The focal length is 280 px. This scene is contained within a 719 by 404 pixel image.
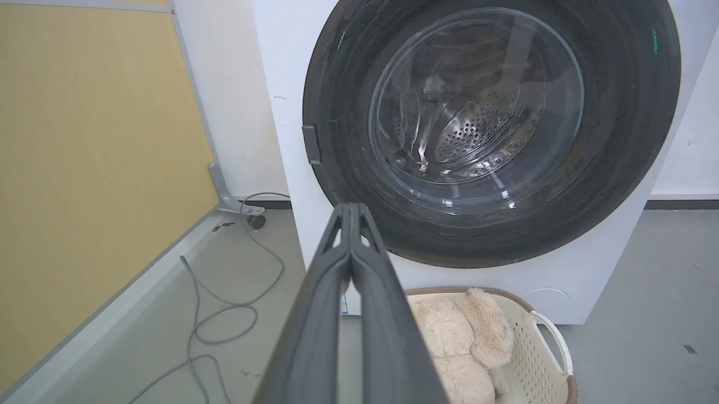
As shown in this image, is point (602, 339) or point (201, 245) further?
point (201, 245)

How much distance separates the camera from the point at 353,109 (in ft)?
1.363

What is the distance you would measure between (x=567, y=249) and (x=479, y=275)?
6.33 inches

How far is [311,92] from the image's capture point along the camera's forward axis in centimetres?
38.5

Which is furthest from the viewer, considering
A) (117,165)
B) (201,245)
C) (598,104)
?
(201,245)

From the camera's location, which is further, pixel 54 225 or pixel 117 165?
pixel 117 165

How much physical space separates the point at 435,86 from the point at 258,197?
964 millimetres

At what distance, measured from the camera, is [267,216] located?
3.846ft

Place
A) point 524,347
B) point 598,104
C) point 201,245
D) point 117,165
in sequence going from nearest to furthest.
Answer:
1. point 598,104
2. point 524,347
3. point 117,165
4. point 201,245

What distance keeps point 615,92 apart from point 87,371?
1158 millimetres

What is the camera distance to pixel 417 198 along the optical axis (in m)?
0.502

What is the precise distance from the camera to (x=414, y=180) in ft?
1.655

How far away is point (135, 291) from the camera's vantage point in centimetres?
78.8

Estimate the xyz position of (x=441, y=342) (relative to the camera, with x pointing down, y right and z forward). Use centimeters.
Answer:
(25.8, 14.5, 46.9)

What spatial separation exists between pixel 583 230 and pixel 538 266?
132 mm

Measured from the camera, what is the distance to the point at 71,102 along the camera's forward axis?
594 mm

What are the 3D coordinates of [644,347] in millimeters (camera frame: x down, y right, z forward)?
(332, 615, 547)

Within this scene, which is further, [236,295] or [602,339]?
[236,295]

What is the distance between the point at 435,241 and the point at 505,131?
223 mm

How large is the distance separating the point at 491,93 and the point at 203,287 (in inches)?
35.96

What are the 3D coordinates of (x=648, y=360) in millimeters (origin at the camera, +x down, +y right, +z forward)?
(347, 603, 523)

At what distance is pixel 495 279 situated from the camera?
21.43 inches

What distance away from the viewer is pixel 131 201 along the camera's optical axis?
76.6cm
